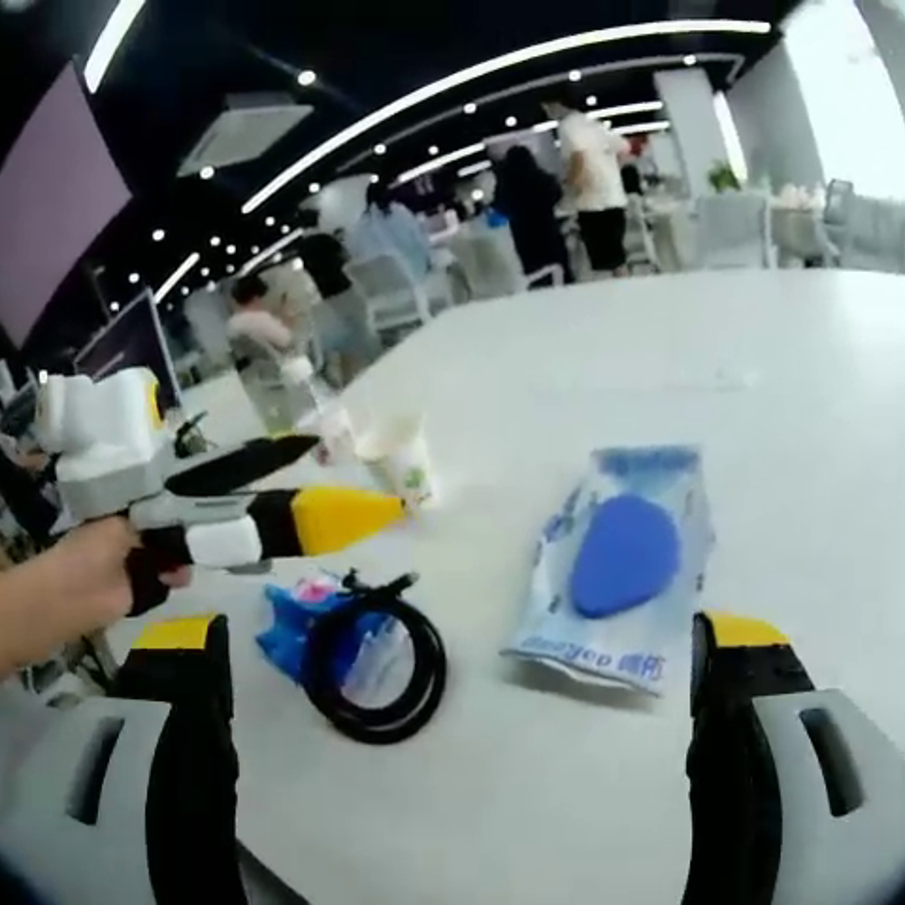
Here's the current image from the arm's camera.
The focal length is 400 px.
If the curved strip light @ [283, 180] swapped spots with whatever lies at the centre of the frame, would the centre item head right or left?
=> Left.
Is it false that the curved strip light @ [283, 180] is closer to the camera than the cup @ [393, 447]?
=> Yes.
